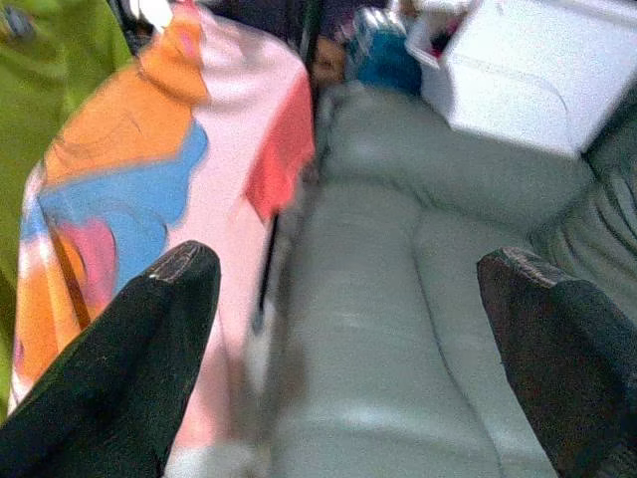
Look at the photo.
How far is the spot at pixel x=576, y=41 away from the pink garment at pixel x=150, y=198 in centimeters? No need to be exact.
The 3D distance between the spot at pixel x=576, y=41 and the pink garment at pixel x=150, y=198 comes to 88cm.
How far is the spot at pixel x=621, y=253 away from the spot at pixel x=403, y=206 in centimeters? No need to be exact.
The 3D distance between the spot at pixel x=621, y=253 and the spot at pixel x=403, y=206 comes to 40cm.
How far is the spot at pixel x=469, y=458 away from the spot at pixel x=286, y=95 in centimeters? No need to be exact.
The 3D distance between the spot at pixel x=469, y=458 and the spot at pixel x=286, y=95 comes to 47cm.
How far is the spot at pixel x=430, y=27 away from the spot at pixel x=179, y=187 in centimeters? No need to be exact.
The 3D distance between the spot at pixel x=430, y=27 and the spot at pixel x=179, y=187 comes to 81cm.
